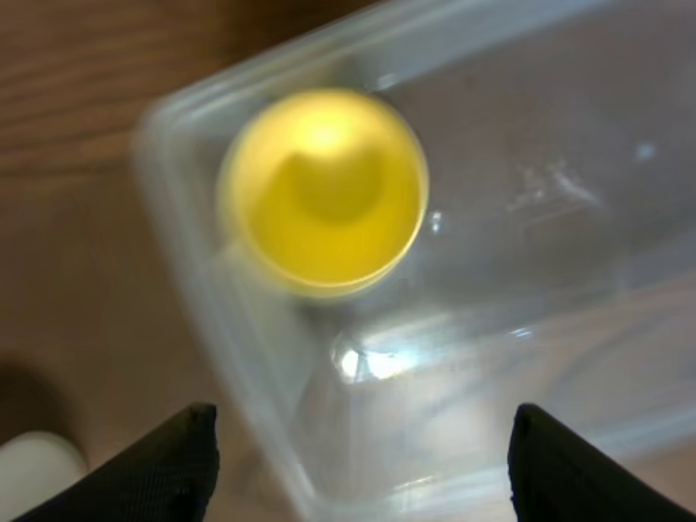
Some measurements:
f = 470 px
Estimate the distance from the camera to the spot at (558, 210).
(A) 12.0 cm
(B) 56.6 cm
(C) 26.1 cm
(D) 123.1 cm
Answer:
(C)
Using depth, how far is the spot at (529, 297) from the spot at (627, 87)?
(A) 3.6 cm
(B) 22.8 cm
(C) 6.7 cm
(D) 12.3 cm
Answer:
(D)
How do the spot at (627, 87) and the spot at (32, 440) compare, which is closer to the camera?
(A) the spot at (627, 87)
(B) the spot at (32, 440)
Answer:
(A)
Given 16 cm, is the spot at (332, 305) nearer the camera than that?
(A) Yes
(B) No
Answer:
(B)
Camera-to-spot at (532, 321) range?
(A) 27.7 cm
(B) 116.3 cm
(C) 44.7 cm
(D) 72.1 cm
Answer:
(A)
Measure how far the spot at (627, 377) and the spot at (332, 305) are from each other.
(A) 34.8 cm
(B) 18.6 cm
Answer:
(B)
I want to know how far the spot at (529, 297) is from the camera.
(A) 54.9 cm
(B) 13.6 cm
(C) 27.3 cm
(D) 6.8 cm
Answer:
(C)
